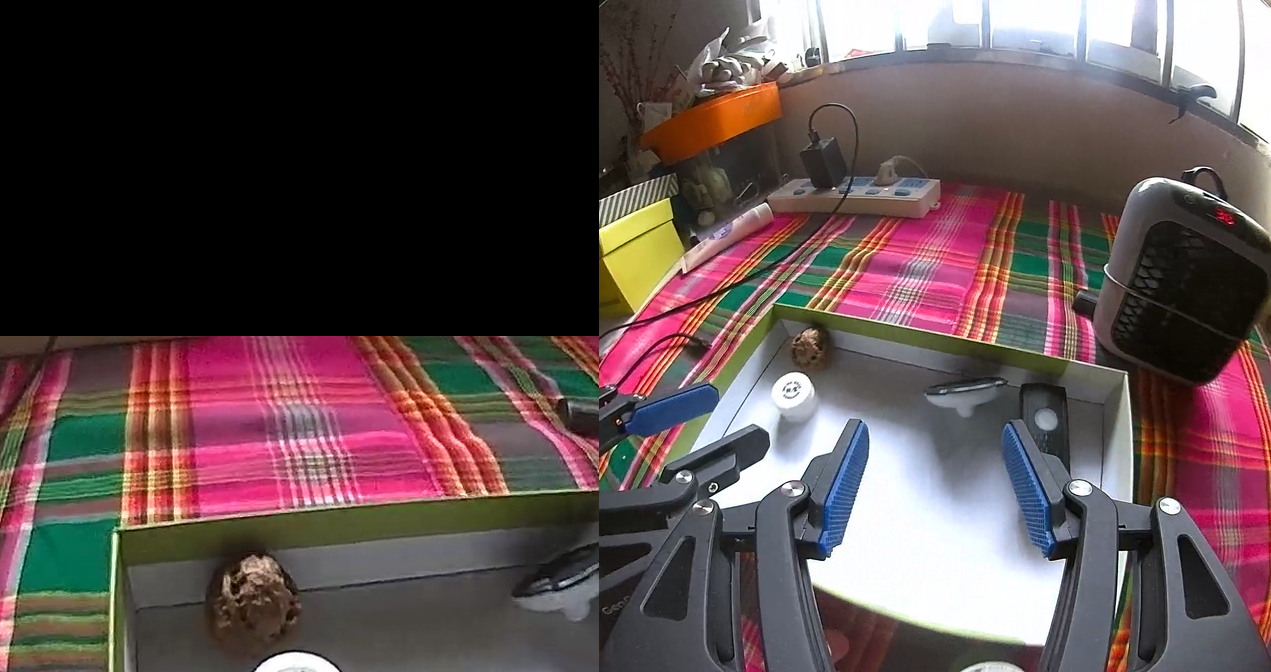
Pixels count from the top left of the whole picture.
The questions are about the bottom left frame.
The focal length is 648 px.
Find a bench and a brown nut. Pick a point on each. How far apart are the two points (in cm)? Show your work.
Bench: pixel (281, 401), depth ≈ 30.1 cm
Brown nut: pixel (253, 600), depth ≈ 17.7 cm
Offset across the image ≈ 9.3 cm
Depth offset = 30.1 − 17.7 = 12.4 cm
Straight-line distance = √(offset across the image² + depth offset²) = √(9.3² + 12.4²) = 15.5 cm
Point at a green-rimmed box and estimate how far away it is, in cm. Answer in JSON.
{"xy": [121, 653], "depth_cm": 16.2}
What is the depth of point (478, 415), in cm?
30.8
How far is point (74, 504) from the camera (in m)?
0.240
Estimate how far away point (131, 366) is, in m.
0.319
